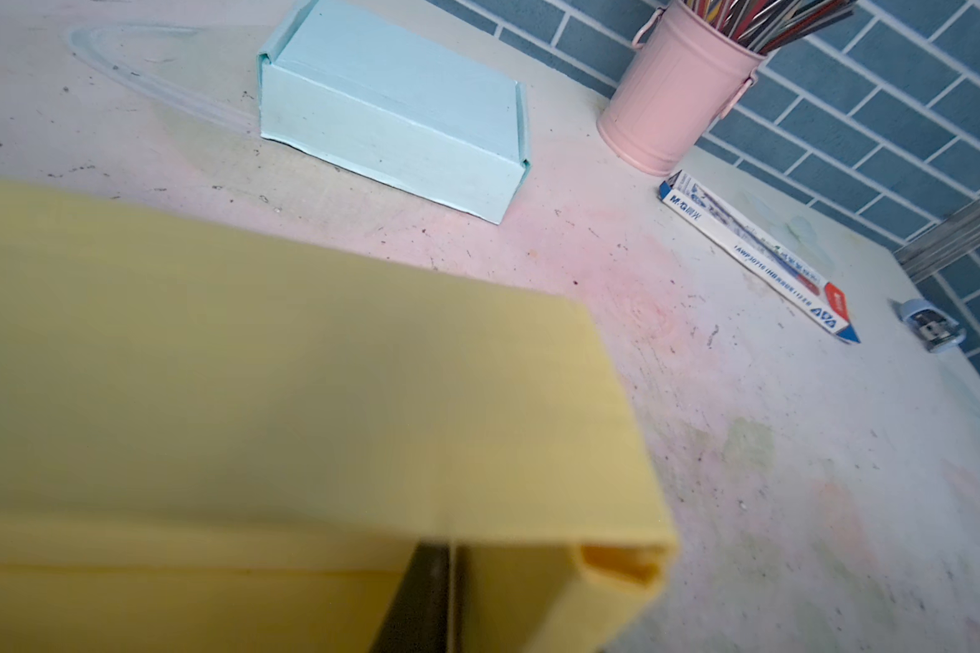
With columns numbered from the right edge, is the column shift that would bring the pink cup to the centre negative or positive?
Answer:
positive
To push the pink cup out of the shot without it ever being centred, should the camera turn right or left?
Answer:
left
